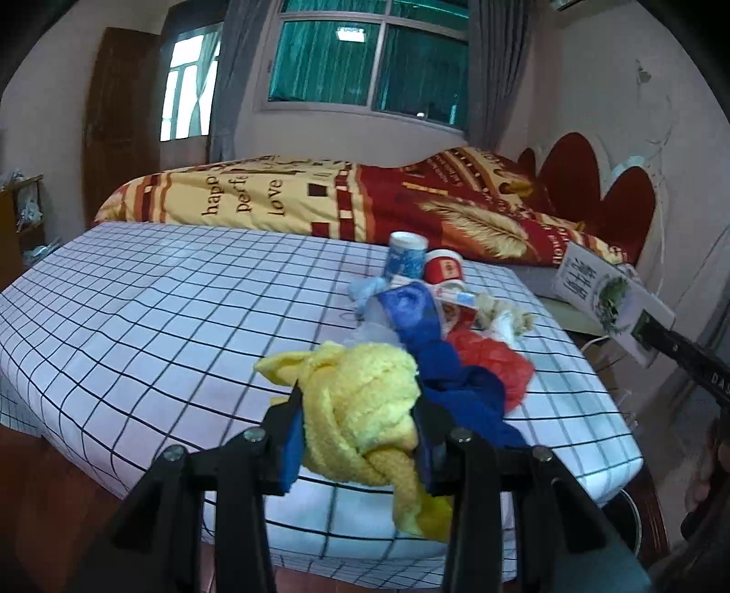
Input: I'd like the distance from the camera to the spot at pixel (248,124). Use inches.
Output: 65.2 in
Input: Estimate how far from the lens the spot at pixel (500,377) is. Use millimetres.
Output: 215 mm
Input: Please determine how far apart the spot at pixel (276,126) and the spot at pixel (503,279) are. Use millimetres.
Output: 1965 mm
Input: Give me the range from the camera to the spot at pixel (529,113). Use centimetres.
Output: 142.8 cm
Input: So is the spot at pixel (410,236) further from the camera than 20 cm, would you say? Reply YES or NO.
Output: YES
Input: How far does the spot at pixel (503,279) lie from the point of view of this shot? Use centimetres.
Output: 53.1 cm
